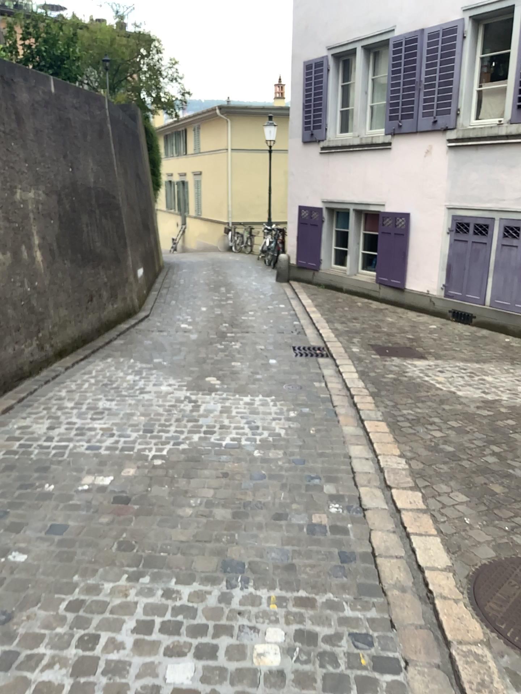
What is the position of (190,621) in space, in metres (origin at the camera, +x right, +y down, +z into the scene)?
(-0.26, 1.04, 2.15)

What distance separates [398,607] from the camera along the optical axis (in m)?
2.28

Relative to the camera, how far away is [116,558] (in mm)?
2508

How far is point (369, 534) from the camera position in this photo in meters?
2.79

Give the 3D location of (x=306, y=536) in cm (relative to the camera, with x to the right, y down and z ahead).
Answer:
(22, 93, 275)

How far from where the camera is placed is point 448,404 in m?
4.64

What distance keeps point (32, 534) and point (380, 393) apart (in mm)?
2987

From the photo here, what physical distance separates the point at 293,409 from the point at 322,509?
4.94 ft

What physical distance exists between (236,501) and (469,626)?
1.29 m

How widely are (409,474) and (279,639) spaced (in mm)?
1531

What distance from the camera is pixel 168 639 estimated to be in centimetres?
206

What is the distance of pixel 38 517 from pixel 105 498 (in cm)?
34

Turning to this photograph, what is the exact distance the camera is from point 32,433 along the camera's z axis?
12.5 feet

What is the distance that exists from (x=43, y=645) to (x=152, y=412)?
92.6 inches

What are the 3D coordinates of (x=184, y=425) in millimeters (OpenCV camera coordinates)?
(-522, 602, 4066)

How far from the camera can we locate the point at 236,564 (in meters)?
2.51

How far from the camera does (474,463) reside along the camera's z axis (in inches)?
140

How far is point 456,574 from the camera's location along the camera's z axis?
2441 mm
